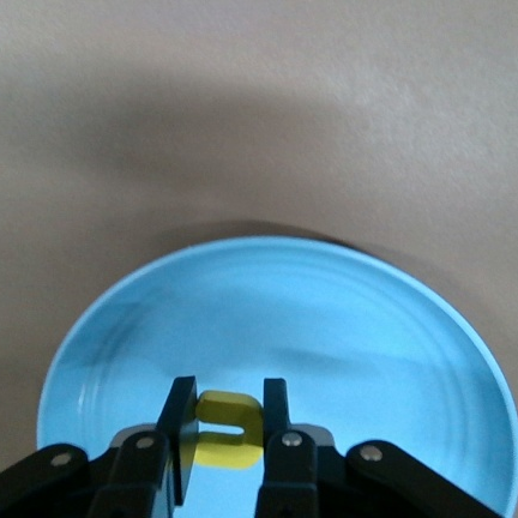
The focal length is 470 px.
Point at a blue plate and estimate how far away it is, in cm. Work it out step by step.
Pixel: (379, 361)
Endpoints: (71, 330), (510, 392)
Span in the image = √((510 − 71)² + (392 − 330)²) = 443 px
True span ≈ 16.8 cm
Distance = focal length × true span ÷ span in the image = 470 × 16.8 ÷ 443 = 17.8 cm
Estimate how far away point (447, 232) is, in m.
0.186
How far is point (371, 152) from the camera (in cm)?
18.1
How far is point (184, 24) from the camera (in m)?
0.176
